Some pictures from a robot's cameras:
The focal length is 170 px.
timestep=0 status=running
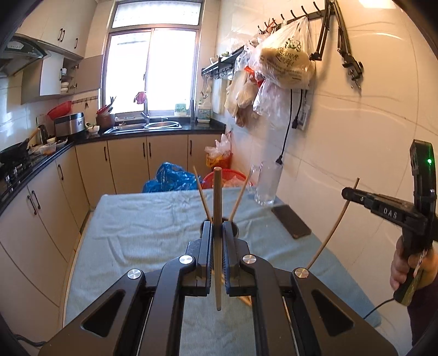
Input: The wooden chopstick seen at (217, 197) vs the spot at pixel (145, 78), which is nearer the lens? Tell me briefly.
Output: Pretty sure it's the wooden chopstick seen at (217, 197).
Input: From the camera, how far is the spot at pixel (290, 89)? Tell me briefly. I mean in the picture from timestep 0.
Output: Maybe 63.9 centimetres.
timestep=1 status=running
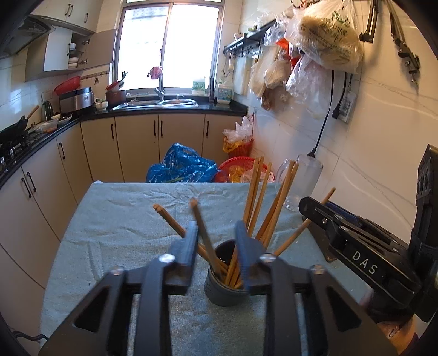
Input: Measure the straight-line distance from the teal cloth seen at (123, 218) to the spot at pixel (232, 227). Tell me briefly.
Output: About 26.2 centimetres.
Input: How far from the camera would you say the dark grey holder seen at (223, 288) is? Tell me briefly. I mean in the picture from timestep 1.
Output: 17.7 centimetres or so.
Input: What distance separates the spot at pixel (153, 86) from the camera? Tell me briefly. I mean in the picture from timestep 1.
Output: The spot at pixel (153, 86) sits about 152.3 centimetres away.
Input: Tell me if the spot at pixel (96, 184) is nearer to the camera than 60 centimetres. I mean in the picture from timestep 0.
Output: No.
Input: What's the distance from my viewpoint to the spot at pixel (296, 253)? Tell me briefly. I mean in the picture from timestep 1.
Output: It's roughly 32.8 centimetres from the lens.
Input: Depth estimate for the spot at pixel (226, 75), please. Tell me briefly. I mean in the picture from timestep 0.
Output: Roughly 127.7 centimetres from the viewpoint.
